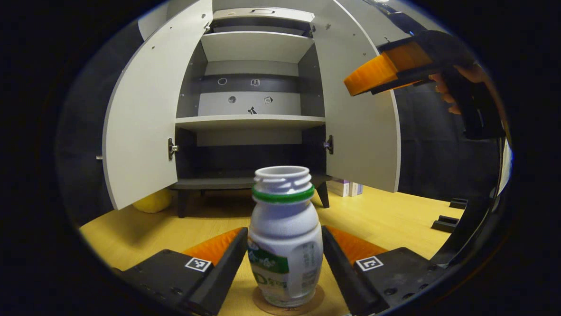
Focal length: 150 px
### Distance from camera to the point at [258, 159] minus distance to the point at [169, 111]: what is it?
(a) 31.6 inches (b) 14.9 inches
b

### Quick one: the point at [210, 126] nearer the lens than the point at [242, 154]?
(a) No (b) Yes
b

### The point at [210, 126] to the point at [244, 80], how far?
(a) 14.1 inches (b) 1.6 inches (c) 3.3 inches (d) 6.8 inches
a

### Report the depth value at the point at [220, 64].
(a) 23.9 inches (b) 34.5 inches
a

